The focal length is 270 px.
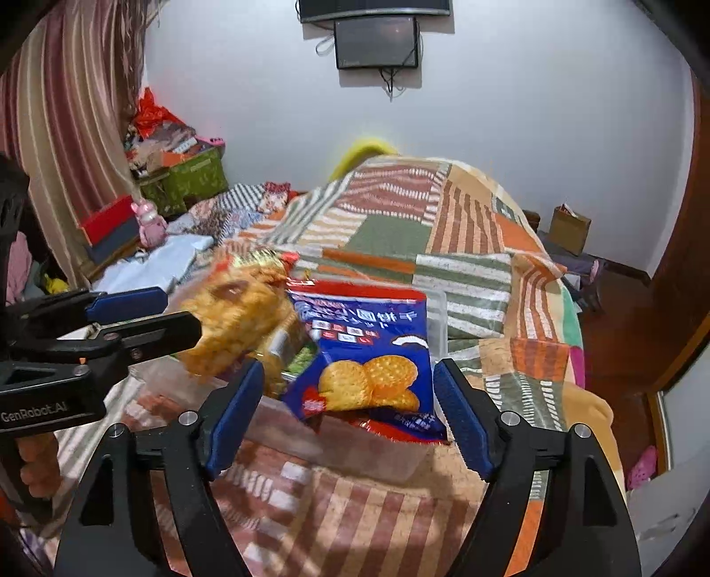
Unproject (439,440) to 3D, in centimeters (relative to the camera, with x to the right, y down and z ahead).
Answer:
(4.3, 6.8, 10.9)

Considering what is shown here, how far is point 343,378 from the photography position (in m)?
0.104

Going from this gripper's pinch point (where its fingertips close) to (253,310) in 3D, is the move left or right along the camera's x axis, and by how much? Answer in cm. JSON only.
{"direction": "left", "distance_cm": 5.9}

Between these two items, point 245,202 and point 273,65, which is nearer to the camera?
point 245,202

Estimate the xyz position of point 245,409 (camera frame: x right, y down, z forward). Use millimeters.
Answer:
(-35, 40, 84)

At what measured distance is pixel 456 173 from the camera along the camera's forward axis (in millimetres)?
527

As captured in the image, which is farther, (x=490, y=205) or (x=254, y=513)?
(x=490, y=205)

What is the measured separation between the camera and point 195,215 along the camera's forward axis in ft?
3.346

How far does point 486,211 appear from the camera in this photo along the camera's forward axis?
47.4 centimetres

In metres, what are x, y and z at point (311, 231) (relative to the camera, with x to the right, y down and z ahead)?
(-0.056, -0.101, 0.430)

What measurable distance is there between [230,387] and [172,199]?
162.3 cm

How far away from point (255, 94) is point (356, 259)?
1.513 metres

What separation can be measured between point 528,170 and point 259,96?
5.044 feet

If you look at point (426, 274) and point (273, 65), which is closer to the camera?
point (426, 274)

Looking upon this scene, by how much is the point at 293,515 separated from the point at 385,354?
13.8 centimetres

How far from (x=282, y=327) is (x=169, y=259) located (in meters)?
0.759

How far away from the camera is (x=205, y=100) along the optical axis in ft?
4.159

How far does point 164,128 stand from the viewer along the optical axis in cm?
134.6

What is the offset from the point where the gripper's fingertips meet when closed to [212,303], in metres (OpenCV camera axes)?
(-0.087, -0.030, 0.033)

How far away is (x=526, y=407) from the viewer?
186 mm

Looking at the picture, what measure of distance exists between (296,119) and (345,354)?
1561 millimetres

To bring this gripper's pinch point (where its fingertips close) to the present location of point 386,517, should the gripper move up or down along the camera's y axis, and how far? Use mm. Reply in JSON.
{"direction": "down", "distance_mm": 114}

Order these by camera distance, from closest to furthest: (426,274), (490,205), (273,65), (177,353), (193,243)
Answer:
1. (177,353)
2. (426,274)
3. (490,205)
4. (193,243)
5. (273,65)

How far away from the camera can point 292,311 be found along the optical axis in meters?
0.193

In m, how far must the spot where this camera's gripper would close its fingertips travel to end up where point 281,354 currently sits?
0.054

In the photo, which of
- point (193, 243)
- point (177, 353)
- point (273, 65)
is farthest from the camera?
point (273, 65)

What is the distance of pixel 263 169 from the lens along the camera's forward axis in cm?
153.8
